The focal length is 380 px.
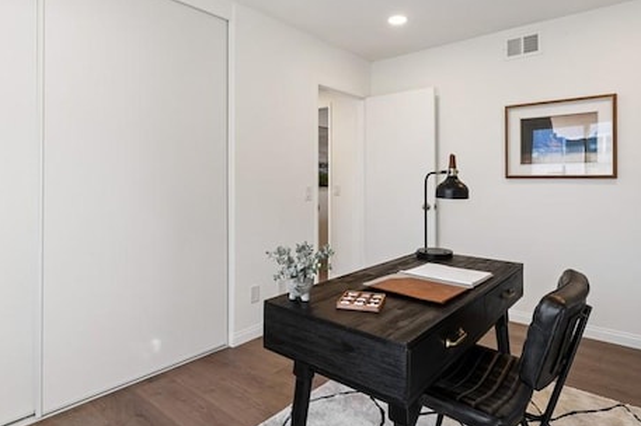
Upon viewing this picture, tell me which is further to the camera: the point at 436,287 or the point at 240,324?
the point at 240,324

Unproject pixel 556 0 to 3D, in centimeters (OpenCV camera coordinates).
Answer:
(172, -155, 254)

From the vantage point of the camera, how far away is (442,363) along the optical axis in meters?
1.24

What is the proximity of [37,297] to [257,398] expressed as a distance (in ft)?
4.14

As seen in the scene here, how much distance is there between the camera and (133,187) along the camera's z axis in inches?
95.3

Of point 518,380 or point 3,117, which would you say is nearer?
point 518,380

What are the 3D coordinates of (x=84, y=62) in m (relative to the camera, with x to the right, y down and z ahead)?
(-1.29, -0.84, 2.18)

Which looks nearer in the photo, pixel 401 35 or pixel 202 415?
pixel 202 415

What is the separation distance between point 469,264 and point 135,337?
201 cm

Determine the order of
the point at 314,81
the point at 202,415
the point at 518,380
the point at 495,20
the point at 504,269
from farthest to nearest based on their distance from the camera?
the point at 314,81 > the point at 495,20 > the point at 202,415 > the point at 504,269 > the point at 518,380

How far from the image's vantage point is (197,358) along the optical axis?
2.83 metres

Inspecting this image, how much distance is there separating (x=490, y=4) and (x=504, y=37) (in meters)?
0.58

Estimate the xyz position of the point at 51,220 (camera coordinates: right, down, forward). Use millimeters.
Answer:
(-1386, 27, 2140)

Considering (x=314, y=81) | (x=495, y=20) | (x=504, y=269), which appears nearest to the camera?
(x=504, y=269)

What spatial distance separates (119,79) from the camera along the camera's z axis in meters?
2.31

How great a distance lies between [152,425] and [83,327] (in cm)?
66

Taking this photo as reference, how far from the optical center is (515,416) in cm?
123

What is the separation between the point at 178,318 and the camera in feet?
8.89

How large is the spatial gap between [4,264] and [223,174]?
50.7 inches

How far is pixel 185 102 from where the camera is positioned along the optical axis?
2.61 metres

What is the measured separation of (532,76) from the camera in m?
3.01

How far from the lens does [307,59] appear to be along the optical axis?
3.37 metres

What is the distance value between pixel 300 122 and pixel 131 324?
194 cm
